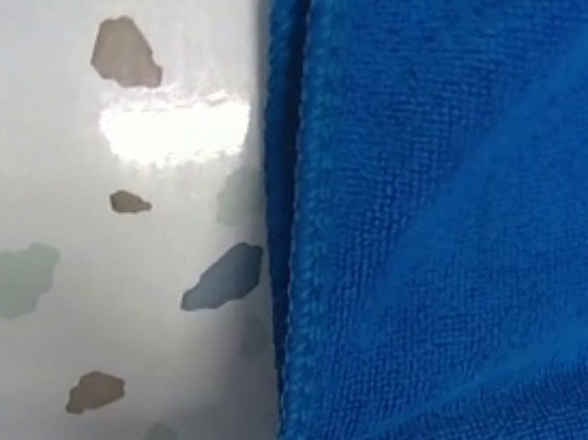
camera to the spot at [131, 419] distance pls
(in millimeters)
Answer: 145
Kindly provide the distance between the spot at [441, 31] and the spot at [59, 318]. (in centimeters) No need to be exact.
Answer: 8
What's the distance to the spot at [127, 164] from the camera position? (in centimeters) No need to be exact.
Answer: 13
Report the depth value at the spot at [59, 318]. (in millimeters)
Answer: 133
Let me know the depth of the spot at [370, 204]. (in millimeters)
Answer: 141
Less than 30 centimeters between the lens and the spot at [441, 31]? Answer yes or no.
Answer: Yes
